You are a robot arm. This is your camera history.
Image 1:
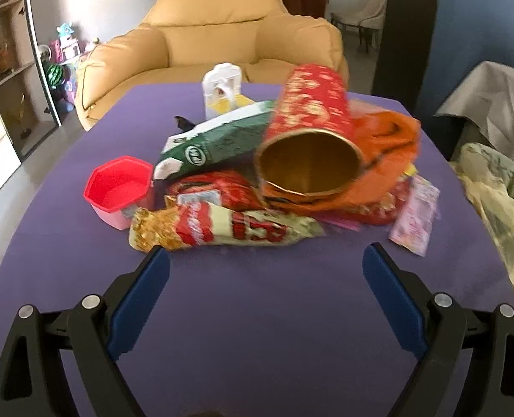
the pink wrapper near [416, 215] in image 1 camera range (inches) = 9.0
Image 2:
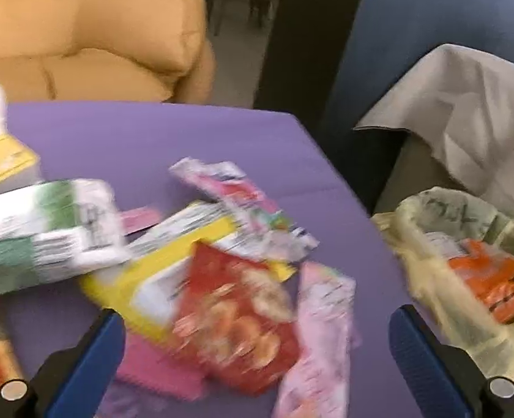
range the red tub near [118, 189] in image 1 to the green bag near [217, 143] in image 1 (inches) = 4.6
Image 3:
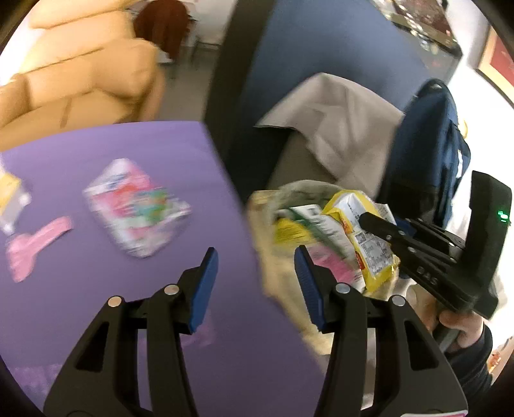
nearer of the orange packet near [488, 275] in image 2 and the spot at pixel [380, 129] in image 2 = orange packet near [488, 275] in image 2
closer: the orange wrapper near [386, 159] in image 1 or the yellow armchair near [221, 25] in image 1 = orange wrapper
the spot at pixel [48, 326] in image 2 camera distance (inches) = 6.8
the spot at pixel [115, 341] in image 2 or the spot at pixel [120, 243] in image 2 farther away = spot at pixel [120, 243] in image 2
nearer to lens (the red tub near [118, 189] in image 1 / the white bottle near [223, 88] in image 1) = red tub
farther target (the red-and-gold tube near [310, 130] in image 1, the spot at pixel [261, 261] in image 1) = spot at pixel [261, 261] in image 1
